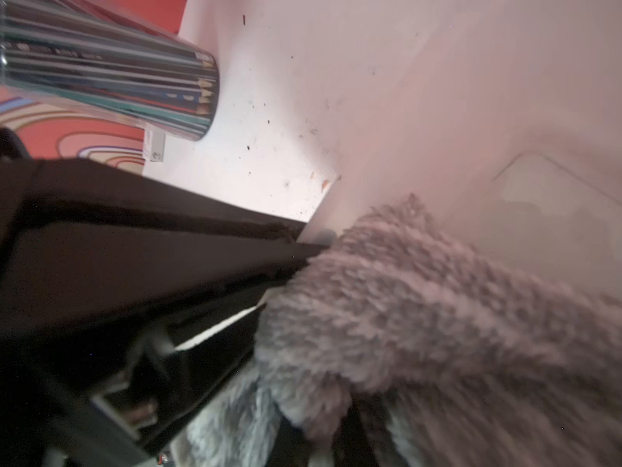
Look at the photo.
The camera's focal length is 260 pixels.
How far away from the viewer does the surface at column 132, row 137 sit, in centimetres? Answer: 42 centimetres.
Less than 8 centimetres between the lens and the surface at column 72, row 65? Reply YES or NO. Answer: NO.
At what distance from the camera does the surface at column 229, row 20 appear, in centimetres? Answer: 25 centimetres.
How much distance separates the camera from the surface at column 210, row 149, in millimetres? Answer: 269 millimetres.
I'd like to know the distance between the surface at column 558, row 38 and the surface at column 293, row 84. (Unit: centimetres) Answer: 14 centimetres.
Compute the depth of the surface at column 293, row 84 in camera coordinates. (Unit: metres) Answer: 0.18 metres.
